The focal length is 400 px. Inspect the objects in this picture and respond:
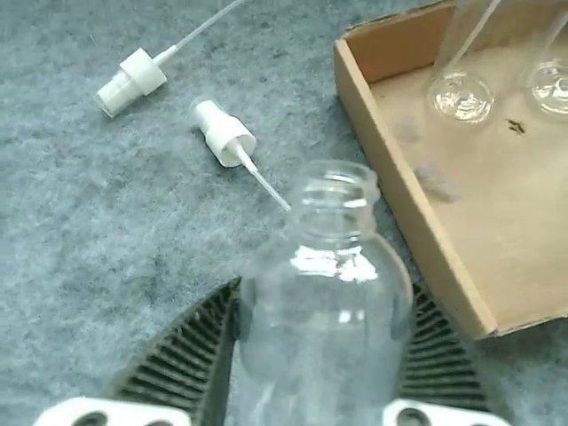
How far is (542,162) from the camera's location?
0.210 m

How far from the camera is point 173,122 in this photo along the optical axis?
0.793ft

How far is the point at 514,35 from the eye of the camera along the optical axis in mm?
238

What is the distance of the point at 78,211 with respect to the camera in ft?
0.735

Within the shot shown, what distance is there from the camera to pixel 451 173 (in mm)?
211

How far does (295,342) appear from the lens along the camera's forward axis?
9.6 centimetres

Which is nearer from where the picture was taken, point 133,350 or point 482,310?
point 482,310

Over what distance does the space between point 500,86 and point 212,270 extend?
19.1 cm

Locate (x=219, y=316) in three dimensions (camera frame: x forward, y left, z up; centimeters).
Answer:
(10.4, 2.0, -2.7)

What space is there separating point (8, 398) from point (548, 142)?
30.0 cm

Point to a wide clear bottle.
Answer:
(333, 204)

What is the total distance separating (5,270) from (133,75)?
128 millimetres

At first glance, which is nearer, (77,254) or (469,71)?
(77,254)

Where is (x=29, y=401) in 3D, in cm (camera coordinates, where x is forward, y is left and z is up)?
(18.7, 12.5, -8.9)

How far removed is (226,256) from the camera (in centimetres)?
20.6

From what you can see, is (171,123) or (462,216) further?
(171,123)

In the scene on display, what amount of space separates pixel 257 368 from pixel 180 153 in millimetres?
161

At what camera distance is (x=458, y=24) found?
218 millimetres
